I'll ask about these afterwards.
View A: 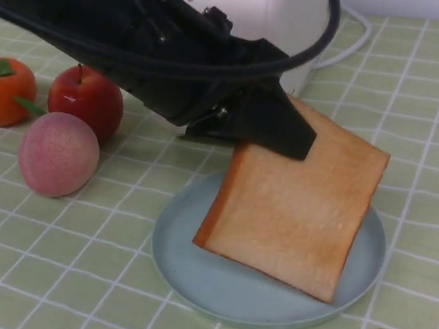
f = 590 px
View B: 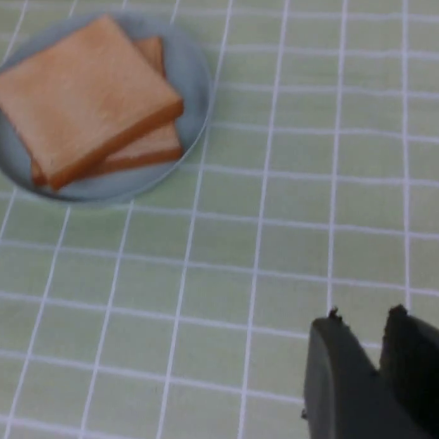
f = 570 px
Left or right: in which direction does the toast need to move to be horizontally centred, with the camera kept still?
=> Right
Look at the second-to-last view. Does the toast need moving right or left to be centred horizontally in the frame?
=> Left
